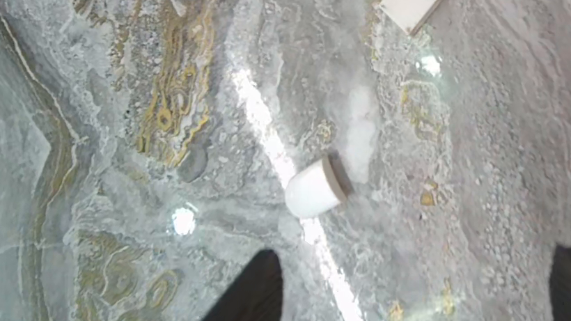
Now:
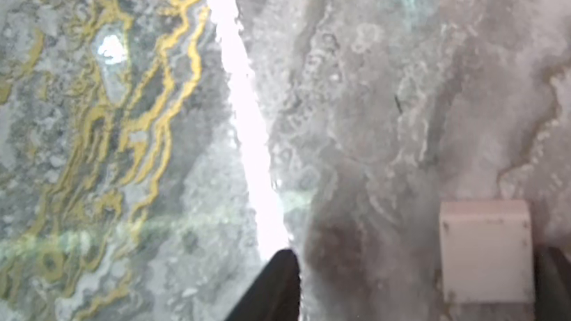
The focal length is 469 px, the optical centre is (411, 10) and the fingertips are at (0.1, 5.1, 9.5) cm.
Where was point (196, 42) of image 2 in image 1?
out of view
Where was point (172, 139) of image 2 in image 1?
[214, 23]
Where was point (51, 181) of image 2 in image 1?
[157, 72]
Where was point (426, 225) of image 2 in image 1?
[351, 14]
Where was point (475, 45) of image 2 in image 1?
out of view
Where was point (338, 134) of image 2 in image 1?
out of view
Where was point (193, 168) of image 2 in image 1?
[227, 34]
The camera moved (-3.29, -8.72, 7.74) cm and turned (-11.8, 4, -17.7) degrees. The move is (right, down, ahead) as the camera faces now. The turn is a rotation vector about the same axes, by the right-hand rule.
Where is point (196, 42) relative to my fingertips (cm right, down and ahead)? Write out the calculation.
In image 1: out of view, so can't triangulate
Estimated depth ≈ 10.3 cm
Right of the camera = (x - centre x) * depth / focal length = (196 - 411) * 10.3 / 469 = -4.7 cm
Down from the camera = (y - centre y) * depth / focal length = (42 - 10) * 10.3 / 469 = 0.7 cm
From the fingertips = (right, down, depth) - fingertips = (-4.7, 0.7, 10.3) - (0.1, 5.1, 9.5) = (-4.8, -4.4, 0.8) cm
Would the fingertips close on that exact spot? no
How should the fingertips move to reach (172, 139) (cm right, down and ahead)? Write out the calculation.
In image 1: (214, 23)
Lens distortion: small
With the camera's turn undone = (214, 23) rotated by (11.8, -4, 17.7) degrees = (189, -144)
Parallax in y = -144 - 139 = -283 px
Pixels from centre = -144 - 10 = -154 px
Depth = (focal length * move down - pixels from centre * move ahead) / parallax = (469 * (-8.72) - (-154) * 7.74) / (-283) = (-4089.68 - (-1191.96)) / (-283) = -2897.72 / (-283) = 10.2 cm
Right of the camera ≈ -5.2 cm
Down from the camera ≈ 2.6 cm
From the fingertips = (right, down, depth) - fingertips = (-5.2, 2.6, 10.2) - (0.1, 5.1, 9.5) = (-5.3, -2.5, 0.7) cm
Would the fingertips close on that exact spot? no
